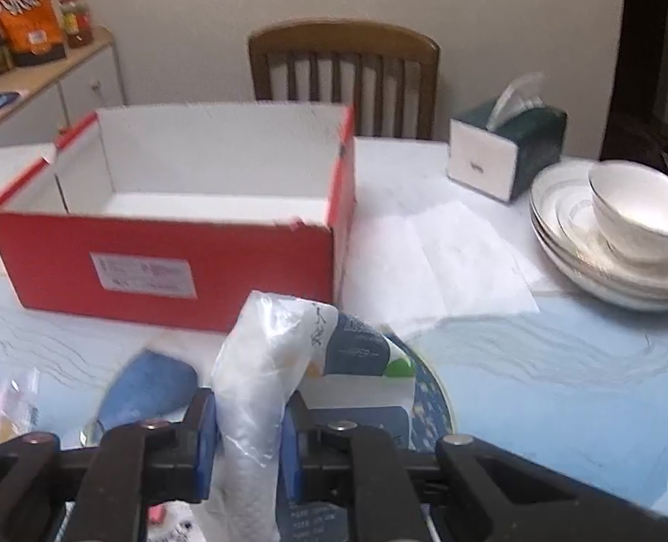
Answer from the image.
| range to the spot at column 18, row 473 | 6.9 centimetres |
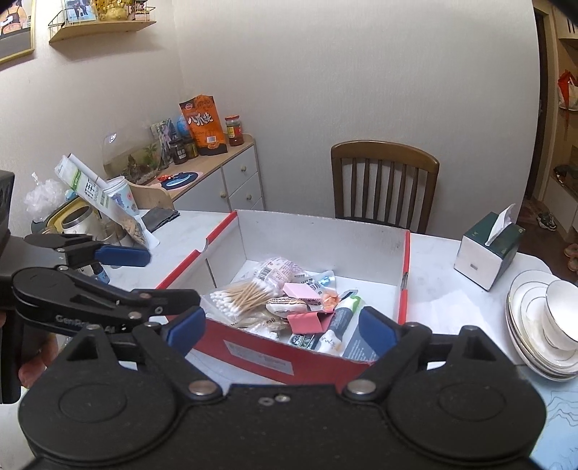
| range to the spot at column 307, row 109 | 102.7 centimetres |
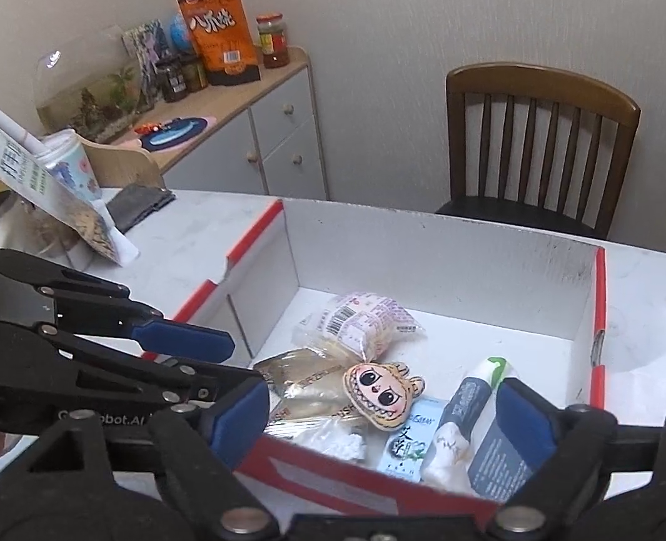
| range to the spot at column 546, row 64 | 91.3 centimetres |
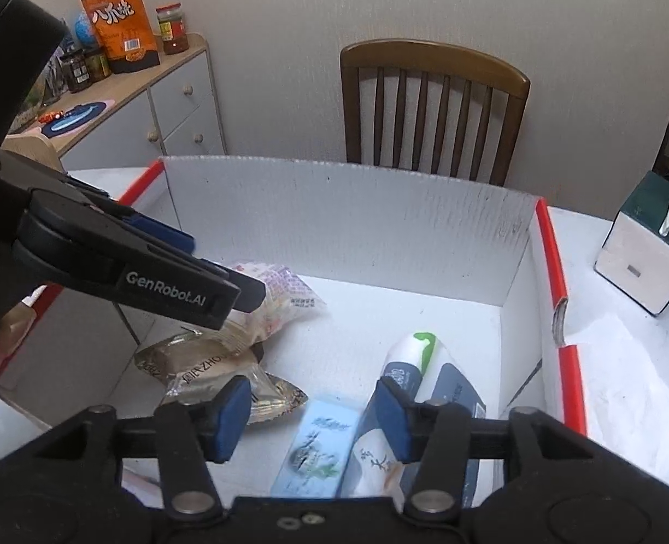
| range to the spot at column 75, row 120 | 58.7 centimetres |
